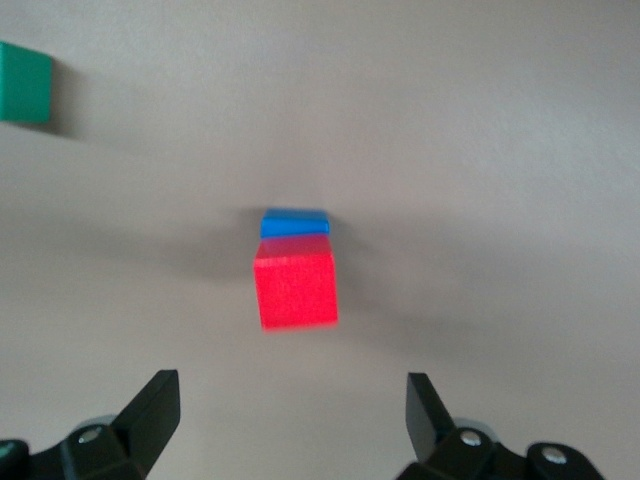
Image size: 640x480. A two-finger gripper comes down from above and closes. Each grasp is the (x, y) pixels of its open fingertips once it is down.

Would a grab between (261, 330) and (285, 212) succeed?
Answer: Yes

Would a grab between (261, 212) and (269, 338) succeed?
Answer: Yes

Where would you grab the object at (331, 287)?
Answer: [[244, 271], [347, 264]]

